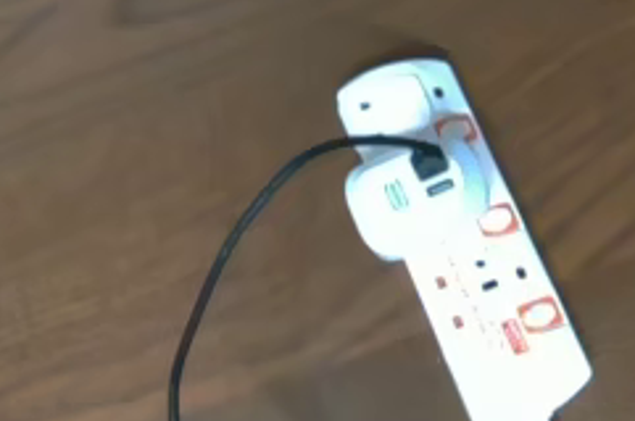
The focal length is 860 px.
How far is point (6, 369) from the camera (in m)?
0.530
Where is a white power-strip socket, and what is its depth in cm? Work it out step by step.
Location: (494, 306)
Edge pixels: (407, 267), (521, 218)
Size in the image = sqrt((521 - 407)**2 + (267 - 218)**2) = 124 px
Actual size ~ 6.6 cm
Depth = focal length * actual size / size in the image = 860 * 6.6 / 124 = 45.8 cm
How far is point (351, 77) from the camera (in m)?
0.518
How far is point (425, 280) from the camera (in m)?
0.458
